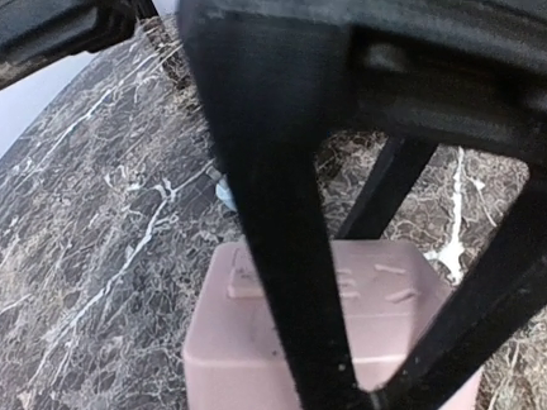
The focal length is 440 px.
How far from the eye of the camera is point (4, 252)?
382 mm

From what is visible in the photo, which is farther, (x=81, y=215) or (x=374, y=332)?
(x=81, y=215)

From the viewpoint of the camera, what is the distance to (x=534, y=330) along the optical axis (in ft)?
0.606

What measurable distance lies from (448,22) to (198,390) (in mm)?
70

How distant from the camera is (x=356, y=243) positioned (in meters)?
0.114

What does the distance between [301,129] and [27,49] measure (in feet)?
0.207

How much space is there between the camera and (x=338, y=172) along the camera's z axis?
0.302m

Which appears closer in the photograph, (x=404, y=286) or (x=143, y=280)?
(x=404, y=286)

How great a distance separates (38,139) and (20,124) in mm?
104

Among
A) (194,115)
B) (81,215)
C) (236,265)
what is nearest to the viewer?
(236,265)

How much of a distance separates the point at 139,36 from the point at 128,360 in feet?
1.864

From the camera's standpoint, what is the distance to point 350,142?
31.9 cm

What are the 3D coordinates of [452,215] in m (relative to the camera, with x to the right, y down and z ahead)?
(0.108, 0.006, 0.248)

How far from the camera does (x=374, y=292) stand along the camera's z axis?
89 millimetres

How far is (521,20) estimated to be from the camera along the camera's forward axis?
3.5 cm

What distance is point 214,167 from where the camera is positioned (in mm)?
351

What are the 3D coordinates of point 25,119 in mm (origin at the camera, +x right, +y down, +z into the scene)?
(-386, -138, 596)

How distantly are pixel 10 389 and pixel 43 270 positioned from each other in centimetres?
11.0

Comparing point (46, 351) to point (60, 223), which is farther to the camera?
point (60, 223)

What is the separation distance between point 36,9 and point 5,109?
62.7 centimetres

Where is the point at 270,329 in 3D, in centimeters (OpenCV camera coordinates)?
(-0.1, 2.3, 8.0)

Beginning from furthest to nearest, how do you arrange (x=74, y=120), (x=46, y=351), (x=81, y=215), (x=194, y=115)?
(x=74, y=120), (x=194, y=115), (x=81, y=215), (x=46, y=351)

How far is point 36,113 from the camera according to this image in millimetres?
611
